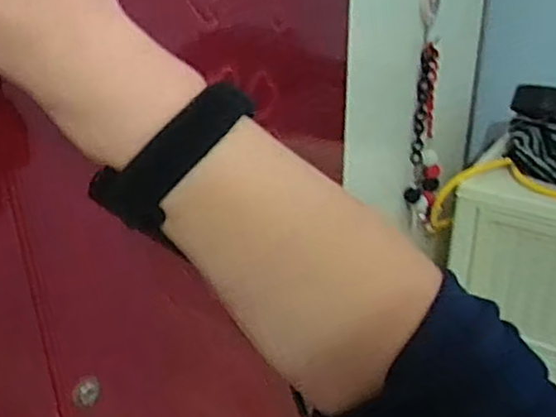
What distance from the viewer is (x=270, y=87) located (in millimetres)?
528

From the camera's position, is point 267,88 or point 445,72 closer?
point 267,88

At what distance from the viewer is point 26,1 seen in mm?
243

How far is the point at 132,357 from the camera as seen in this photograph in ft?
5.124

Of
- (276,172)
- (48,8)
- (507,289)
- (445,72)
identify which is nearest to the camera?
(48,8)

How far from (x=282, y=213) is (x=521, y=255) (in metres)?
0.694

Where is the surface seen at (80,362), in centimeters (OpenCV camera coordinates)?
(-49.1, 38.4, 153.7)

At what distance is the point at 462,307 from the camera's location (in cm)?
29.1

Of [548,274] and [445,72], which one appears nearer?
[548,274]

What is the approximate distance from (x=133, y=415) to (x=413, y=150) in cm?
110.2

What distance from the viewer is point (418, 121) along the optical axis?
83.1 cm

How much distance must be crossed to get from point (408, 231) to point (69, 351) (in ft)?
3.238

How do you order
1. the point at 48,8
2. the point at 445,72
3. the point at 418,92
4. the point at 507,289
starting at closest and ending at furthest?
the point at 48,8 < the point at 418,92 < the point at 507,289 < the point at 445,72

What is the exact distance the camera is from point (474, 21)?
96.0 centimetres

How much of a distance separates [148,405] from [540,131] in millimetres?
1131

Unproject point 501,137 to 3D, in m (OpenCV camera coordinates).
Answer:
(0.351, -0.112, 1.018)

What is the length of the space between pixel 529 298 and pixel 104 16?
78.8cm

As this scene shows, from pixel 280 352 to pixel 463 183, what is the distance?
0.662 meters

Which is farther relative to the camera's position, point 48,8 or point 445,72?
point 445,72

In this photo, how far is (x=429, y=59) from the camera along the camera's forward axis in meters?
0.790

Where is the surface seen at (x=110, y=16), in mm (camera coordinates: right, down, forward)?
(-73, -83, 268)

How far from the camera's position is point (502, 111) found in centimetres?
97.4

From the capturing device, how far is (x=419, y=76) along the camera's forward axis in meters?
0.812
